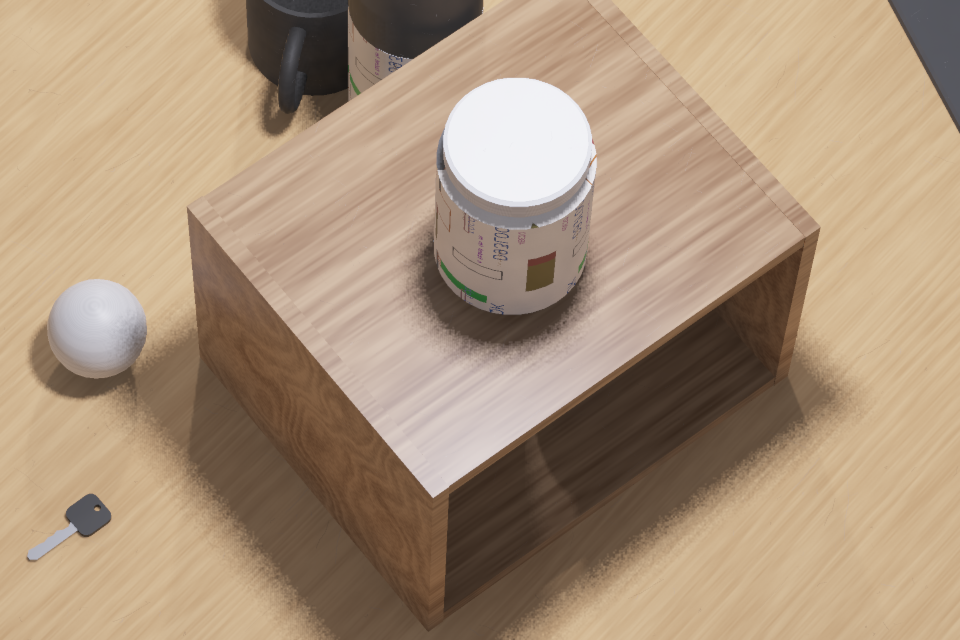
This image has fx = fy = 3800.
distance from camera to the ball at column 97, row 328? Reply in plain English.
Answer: The ball at column 97, row 328 is at a depth of 214 centimeters.
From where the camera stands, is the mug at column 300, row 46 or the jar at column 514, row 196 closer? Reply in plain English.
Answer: Between the mug at column 300, row 46 and the jar at column 514, row 196, the one that comes first in depth is the jar.
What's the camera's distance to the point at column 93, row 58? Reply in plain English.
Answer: Along the camera's viewing axis, the point at column 93, row 58 is 228 centimeters out.
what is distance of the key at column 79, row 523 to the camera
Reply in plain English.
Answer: The camera sees the key at column 79, row 523 at a depth of 214 centimeters.
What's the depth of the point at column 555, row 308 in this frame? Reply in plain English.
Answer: The depth of the point at column 555, row 308 is 201 centimeters.
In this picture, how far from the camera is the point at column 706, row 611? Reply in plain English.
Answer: Seen from the camera, the point at column 706, row 611 lies at a depth of 213 centimeters.
